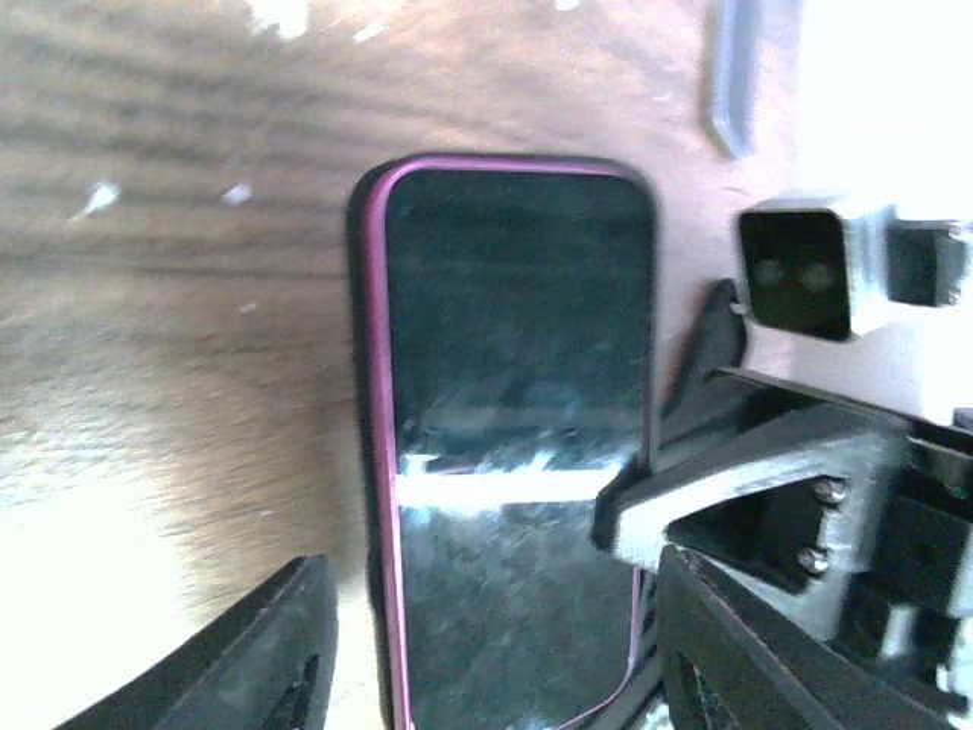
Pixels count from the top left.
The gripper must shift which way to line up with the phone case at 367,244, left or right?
I'd say left.
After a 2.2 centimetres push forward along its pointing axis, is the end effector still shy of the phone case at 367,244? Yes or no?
yes
